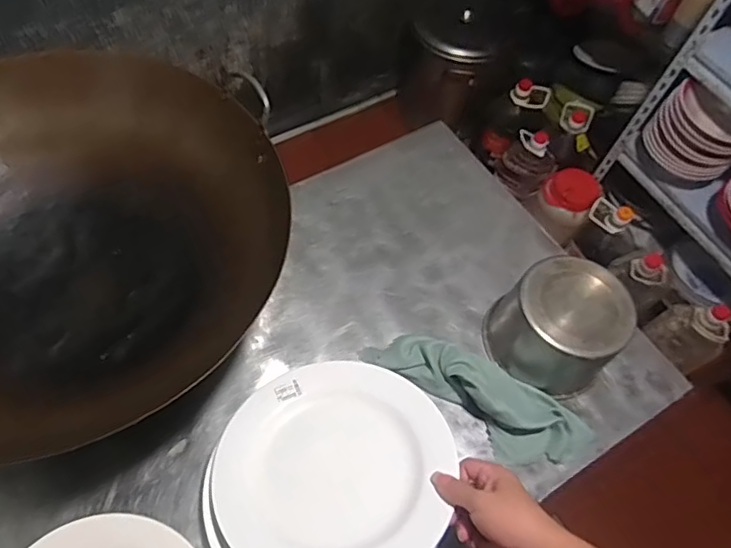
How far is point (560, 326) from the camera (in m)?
0.69
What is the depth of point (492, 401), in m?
0.70
